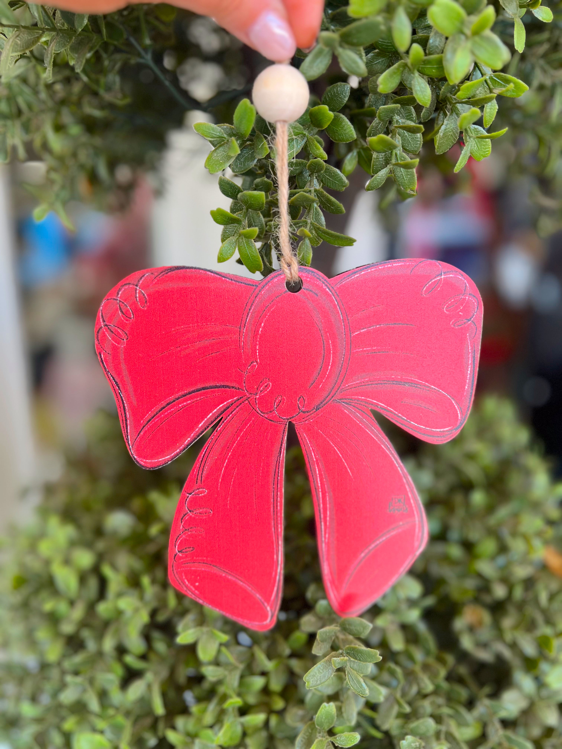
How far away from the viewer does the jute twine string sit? 17.9 cm
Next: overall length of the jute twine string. 4.3 cm
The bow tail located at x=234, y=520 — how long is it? 6.3 cm
